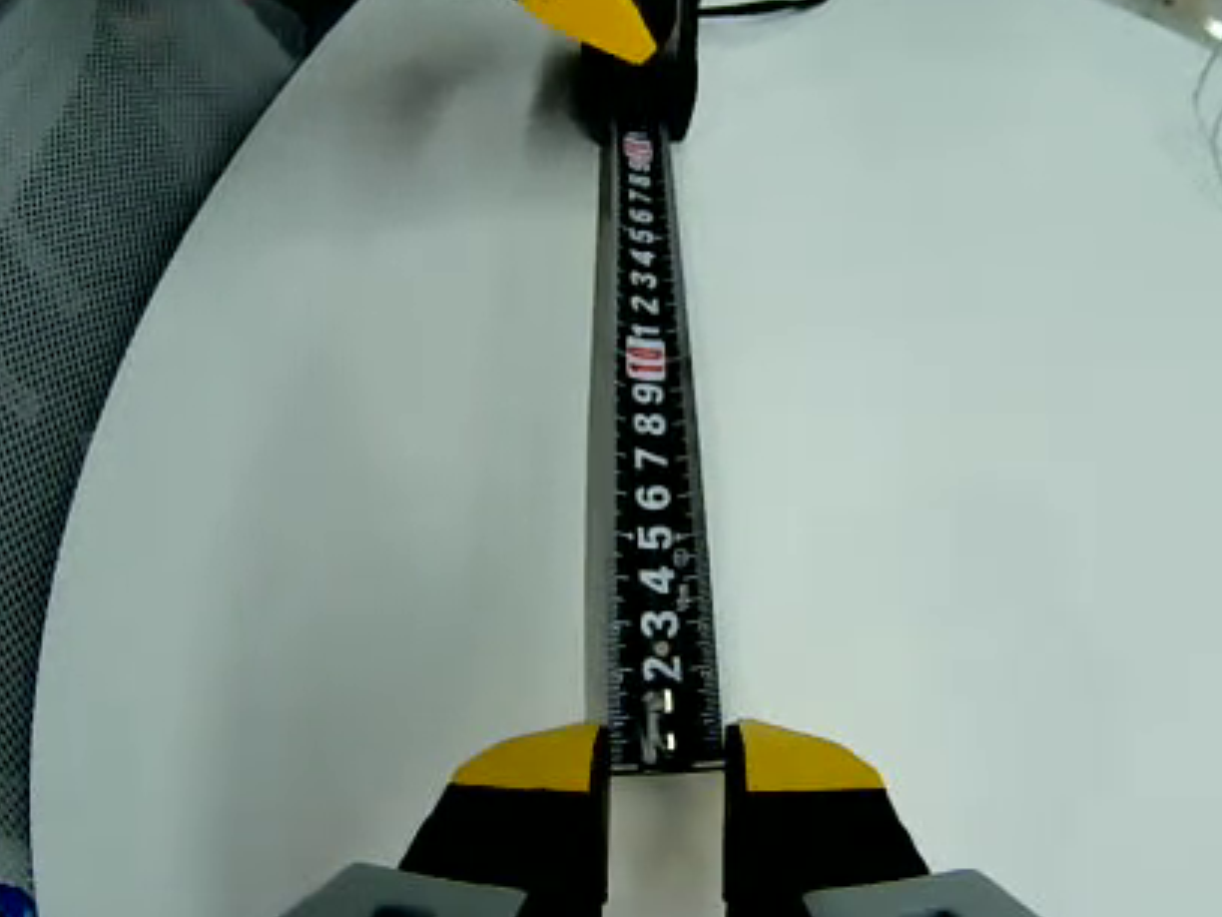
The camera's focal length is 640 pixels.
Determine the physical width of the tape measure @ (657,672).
2 centimetres
